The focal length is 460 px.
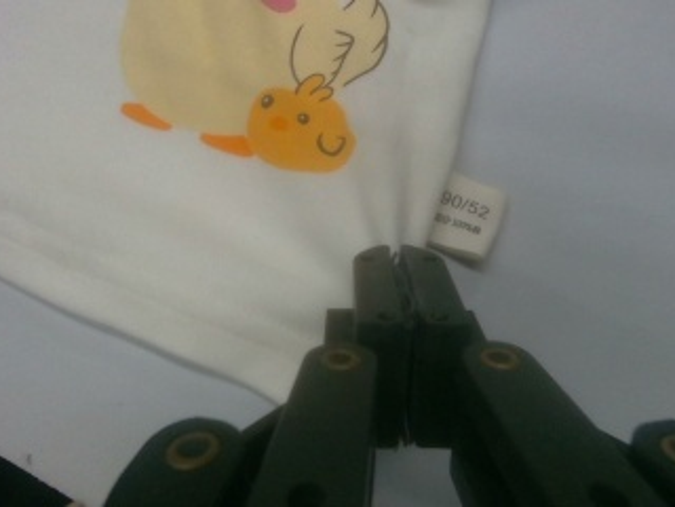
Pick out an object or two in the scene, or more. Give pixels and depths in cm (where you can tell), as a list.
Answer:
- fabric (169, 254): 12.9 cm
- orange chick (298, 129): 14.3 cm
- small size label (473, 218)

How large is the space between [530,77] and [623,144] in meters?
0.038

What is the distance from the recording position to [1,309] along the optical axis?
0.155 metres

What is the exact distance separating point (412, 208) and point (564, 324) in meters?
0.060

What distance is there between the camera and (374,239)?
11.8 cm

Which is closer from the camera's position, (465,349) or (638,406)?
(465,349)

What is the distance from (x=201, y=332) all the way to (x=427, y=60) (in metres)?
0.105

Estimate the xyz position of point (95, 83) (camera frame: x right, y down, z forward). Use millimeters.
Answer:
(-85, -60, 164)

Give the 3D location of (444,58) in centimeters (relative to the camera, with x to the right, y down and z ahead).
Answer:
(3.4, -6.2, 14.4)

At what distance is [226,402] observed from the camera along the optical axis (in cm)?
11.6

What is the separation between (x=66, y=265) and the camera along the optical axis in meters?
0.131

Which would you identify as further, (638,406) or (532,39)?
(532,39)

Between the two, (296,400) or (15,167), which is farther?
(15,167)

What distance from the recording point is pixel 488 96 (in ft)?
0.492

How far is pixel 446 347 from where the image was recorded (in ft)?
0.246

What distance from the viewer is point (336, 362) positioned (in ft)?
0.235

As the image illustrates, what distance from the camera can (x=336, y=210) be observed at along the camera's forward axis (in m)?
0.126

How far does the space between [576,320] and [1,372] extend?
7.06 inches
